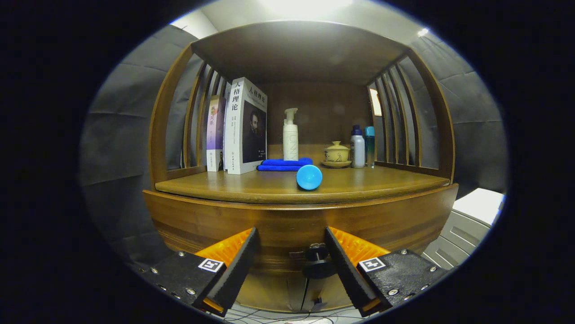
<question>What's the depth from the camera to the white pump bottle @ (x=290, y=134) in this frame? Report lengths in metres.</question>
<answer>about 0.408 m</answer>
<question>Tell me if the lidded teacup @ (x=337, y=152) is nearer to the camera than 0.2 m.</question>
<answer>no</answer>
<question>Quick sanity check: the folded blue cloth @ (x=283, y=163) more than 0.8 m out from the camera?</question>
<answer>no</answer>
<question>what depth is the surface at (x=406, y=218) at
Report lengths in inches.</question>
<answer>about 5.5 in</answer>
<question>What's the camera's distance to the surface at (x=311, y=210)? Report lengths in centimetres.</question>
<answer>about 14.3 cm</answer>
